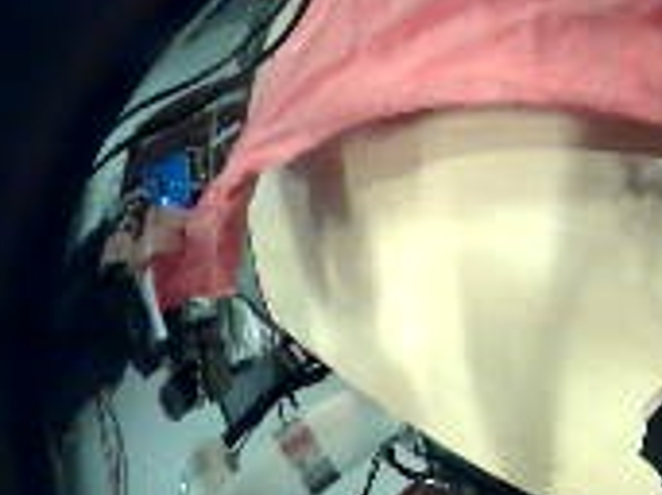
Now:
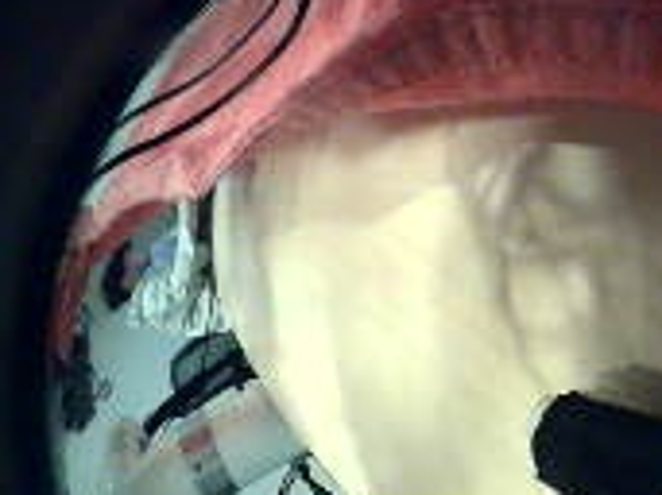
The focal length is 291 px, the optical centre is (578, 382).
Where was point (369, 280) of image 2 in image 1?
[515, 306]
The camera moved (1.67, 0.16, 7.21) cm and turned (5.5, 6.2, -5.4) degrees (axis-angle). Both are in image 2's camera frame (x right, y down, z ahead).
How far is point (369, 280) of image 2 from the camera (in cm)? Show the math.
In image 1: (515, 306)
Lens distortion: too large to triangulate
Estimated depth ~ 7.2 cm
